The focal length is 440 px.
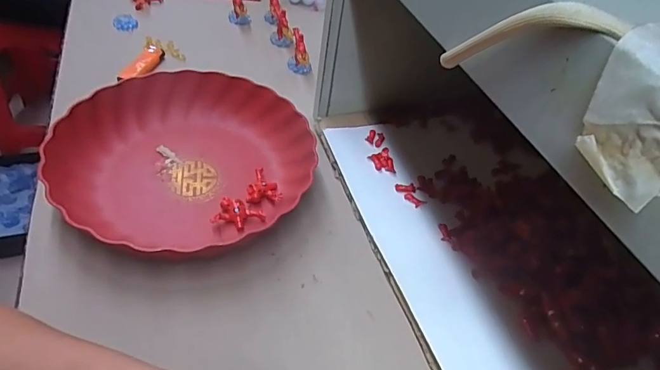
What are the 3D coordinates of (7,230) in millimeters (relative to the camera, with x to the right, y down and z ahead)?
(-897, 126, 1229)

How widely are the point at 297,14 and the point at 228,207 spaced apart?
49.2 cm

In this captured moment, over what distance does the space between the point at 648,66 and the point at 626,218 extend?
5.8 cm

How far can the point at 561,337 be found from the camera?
0.358 meters

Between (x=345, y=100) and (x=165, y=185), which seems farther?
(x=345, y=100)

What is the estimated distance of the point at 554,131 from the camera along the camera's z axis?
0.205 m

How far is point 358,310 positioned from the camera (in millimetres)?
389

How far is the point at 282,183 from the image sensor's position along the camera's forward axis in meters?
0.472

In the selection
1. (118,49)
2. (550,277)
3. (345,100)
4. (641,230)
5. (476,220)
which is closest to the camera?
(641,230)

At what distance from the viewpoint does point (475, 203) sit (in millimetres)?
456

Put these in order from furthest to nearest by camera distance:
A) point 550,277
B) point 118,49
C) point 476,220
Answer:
point 118,49
point 476,220
point 550,277

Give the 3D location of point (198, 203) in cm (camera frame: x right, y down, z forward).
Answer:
(-13.2, 1.9, 44.3)

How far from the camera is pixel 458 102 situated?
559 mm

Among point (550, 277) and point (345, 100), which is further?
point (345, 100)

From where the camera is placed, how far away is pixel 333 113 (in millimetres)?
542

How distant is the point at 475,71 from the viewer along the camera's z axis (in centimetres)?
24.8

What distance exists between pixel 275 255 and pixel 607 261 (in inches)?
11.96

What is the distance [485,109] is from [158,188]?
1.298ft

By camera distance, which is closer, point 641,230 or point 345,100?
point 641,230

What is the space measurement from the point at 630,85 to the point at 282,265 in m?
0.310

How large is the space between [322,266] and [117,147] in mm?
260

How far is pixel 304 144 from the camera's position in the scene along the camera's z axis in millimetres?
477

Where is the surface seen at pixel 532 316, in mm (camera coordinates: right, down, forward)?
(169, 110, 370)
